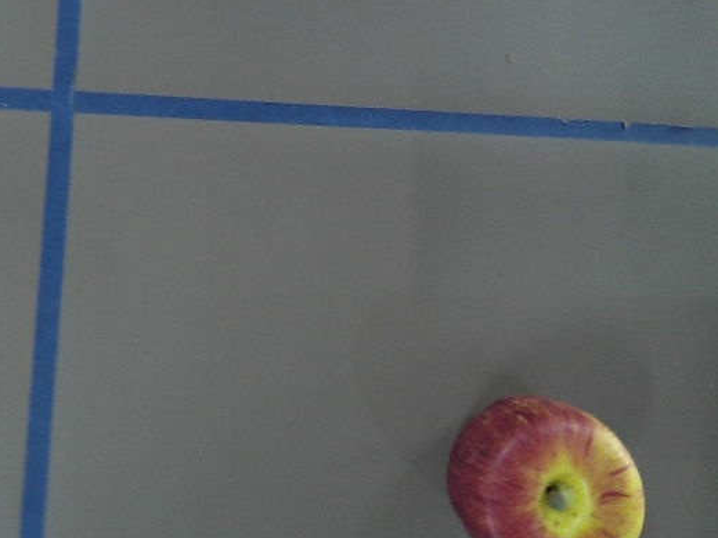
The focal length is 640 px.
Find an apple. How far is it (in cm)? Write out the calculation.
Pixel: (544, 484)
Edge pixels: (447, 478), (639, 478)
Apparent size = 639 - 447 = 192 px
True size ≈ 8.1 cm
Depth = focal length · true size / apparent size = 640 · 8.1 / 192 = 27.0 cm
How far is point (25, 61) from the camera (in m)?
0.292
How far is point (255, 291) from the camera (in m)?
0.299
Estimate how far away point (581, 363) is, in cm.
31.7
